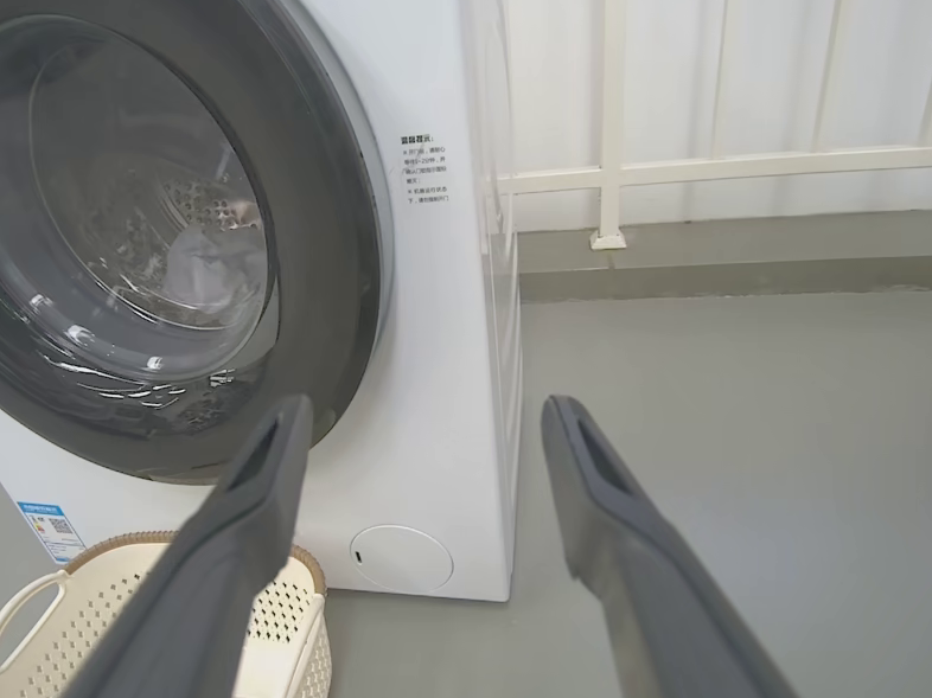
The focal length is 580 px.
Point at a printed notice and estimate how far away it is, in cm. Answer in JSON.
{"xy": [426, 184], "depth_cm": 38.3}
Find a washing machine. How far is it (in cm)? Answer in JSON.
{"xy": [141, 97], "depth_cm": 43.5}
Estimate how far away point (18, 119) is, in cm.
46.9
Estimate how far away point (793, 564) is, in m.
0.58
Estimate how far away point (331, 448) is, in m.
0.51
